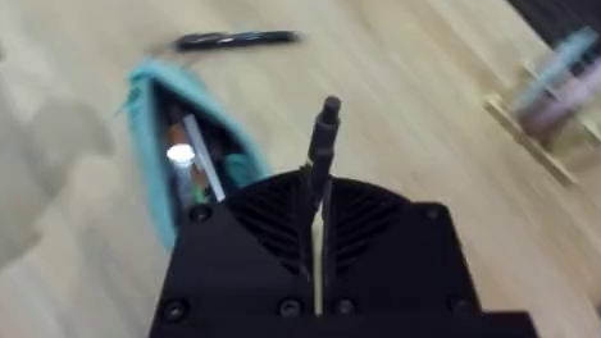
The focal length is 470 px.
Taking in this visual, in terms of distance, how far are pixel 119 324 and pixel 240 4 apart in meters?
0.357

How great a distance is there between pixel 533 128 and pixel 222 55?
341mm

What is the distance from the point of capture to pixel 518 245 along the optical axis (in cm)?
50.5

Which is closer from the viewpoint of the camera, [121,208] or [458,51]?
[121,208]

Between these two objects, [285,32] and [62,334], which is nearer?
[62,334]

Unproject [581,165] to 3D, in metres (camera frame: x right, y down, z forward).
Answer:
(0.325, -0.004, 0.535)

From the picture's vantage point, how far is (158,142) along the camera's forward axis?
1.345ft

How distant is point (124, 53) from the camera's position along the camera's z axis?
50.1cm

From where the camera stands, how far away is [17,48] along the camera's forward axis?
1.599 feet

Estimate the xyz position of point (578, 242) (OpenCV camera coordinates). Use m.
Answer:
(0.307, 0.081, 0.514)

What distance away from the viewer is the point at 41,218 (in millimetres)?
451

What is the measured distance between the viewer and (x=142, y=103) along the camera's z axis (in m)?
0.400

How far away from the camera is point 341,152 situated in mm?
504

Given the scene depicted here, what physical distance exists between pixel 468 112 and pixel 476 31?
4.37 inches

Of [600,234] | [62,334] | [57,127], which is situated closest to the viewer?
[62,334]

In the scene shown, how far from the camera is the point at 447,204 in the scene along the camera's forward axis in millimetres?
506

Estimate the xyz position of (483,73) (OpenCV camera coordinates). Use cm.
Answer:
(22.0, -11.5, 55.2)

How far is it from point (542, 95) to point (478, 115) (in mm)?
90

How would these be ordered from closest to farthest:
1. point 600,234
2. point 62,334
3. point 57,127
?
point 62,334 → point 57,127 → point 600,234

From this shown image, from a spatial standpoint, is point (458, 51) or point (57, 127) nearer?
point (57, 127)

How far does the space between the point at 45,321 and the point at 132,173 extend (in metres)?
0.150

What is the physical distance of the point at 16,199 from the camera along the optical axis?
0.452 meters

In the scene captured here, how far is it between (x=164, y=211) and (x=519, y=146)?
395mm
